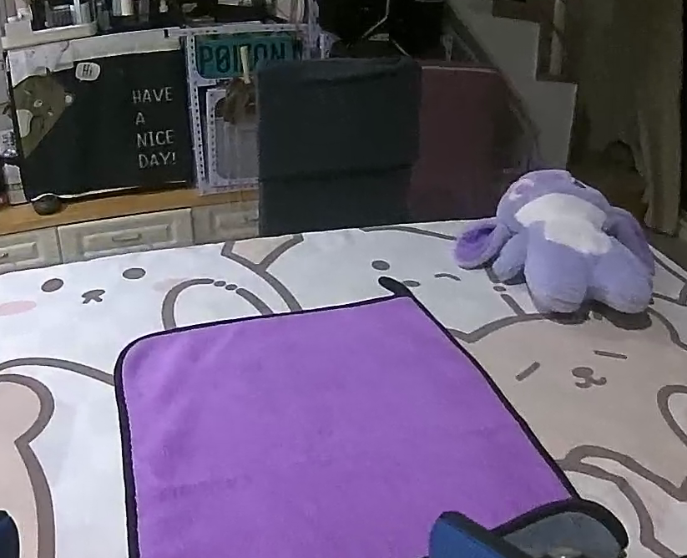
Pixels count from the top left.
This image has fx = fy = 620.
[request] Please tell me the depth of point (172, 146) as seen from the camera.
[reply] 82.8 inches.
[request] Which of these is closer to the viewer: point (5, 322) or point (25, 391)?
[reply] Point (25, 391).
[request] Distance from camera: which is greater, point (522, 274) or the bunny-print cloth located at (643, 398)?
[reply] Point (522, 274).
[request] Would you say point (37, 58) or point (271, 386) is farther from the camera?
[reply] Point (37, 58).
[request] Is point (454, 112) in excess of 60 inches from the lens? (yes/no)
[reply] Yes.
